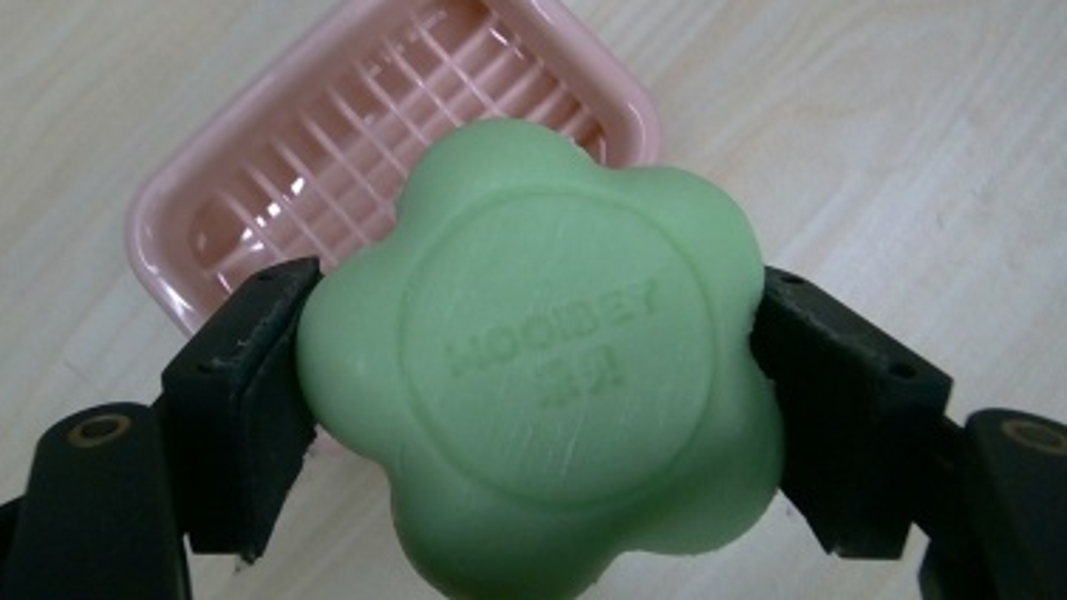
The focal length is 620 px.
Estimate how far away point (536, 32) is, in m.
0.156
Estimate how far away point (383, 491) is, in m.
0.175
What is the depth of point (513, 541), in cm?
7.1
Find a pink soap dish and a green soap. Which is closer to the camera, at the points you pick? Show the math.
Pink soap dish: pixel (451, 46), depth ≈ 17.6 cm
Green soap: pixel (527, 363), depth ≈ 7.1 cm
Compare the depths: 7.1 < 17.6
Closer: green soap
